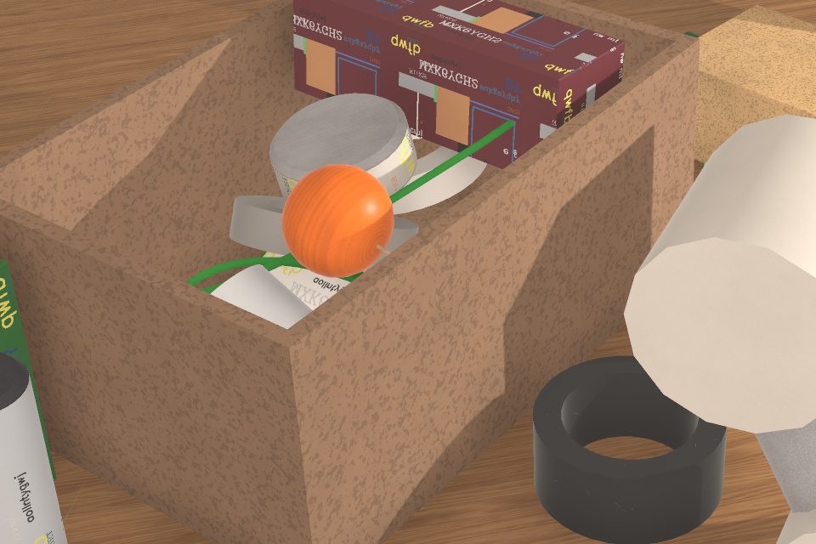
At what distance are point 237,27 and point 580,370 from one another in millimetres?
320

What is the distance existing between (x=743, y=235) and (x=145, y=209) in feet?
1.735

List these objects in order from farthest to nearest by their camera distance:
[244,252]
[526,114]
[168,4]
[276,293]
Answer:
[168,4], [244,252], [526,114], [276,293]

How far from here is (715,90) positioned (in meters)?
1.235

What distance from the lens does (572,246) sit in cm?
103.0

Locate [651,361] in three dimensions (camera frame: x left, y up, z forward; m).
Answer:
(-0.098, -0.036, 0.705)

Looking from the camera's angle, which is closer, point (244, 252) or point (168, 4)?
point (244, 252)

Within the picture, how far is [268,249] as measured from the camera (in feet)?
3.387

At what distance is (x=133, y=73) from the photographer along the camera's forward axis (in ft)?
4.724

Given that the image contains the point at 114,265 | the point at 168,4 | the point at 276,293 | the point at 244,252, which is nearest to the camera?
the point at 114,265

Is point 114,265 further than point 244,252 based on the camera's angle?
No

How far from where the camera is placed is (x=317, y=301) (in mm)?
1057

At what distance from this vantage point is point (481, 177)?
1241mm

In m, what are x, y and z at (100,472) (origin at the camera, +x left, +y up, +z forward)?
(0.180, -0.117, 1.021)

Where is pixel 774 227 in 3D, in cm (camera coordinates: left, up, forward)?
(-13.9, 1.7, 66.1)

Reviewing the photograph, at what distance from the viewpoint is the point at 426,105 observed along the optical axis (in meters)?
1.082

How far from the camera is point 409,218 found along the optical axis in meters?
1.232

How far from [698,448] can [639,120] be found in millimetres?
213

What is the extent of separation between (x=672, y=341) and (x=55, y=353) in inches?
16.62

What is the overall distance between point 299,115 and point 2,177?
18.4cm

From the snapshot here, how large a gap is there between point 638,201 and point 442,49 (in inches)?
6.06

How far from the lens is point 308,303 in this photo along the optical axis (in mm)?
1060

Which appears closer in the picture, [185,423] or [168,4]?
[185,423]
